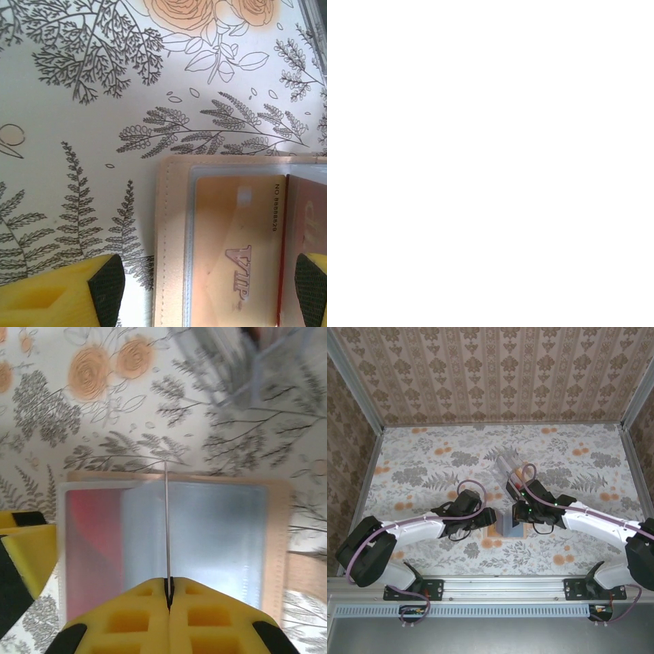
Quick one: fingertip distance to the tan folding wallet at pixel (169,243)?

1.1 inches

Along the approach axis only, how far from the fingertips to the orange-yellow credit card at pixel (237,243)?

1.2 inches

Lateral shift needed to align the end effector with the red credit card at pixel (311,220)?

1.8 inches to the right

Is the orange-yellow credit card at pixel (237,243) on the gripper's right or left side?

Right

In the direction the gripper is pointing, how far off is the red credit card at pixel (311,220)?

1.1 inches

